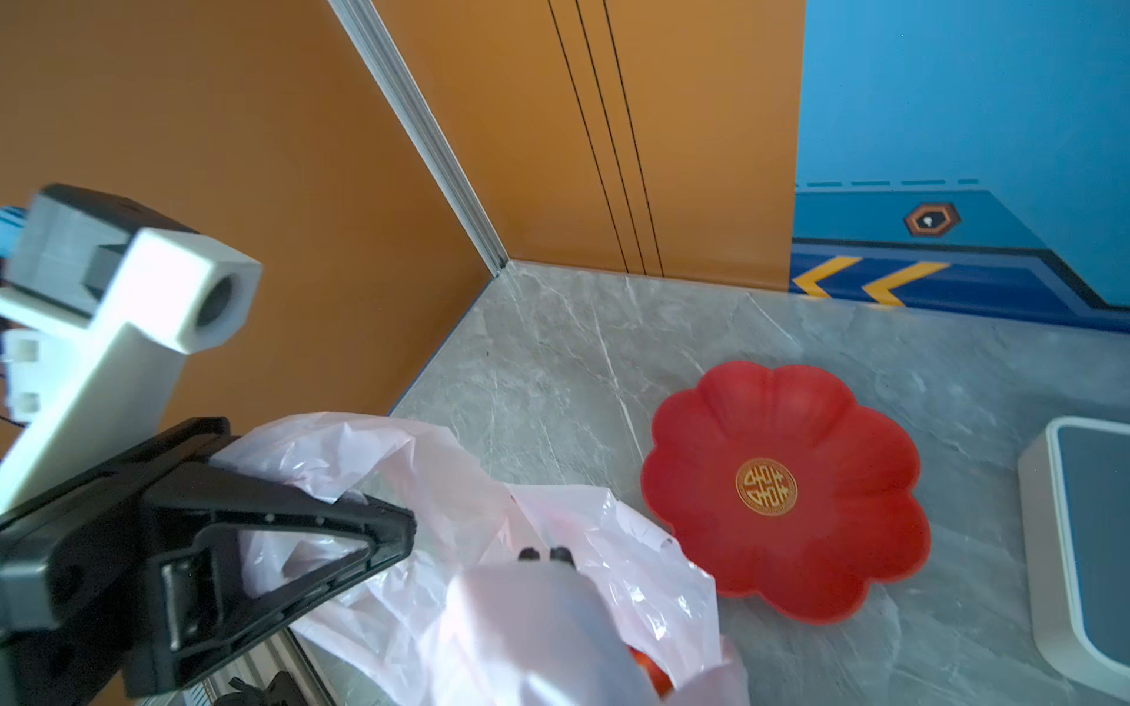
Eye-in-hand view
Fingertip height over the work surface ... 0.39 m
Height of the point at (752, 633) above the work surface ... 0.00 m
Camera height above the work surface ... 0.49 m
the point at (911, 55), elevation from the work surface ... 0.27 m
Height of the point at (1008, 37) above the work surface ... 0.27 m
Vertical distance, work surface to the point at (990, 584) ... 0.00 m
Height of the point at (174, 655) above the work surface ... 0.39 m
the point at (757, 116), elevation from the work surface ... 0.24 m
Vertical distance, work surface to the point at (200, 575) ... 0.39 m
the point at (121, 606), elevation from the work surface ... 0.40 m
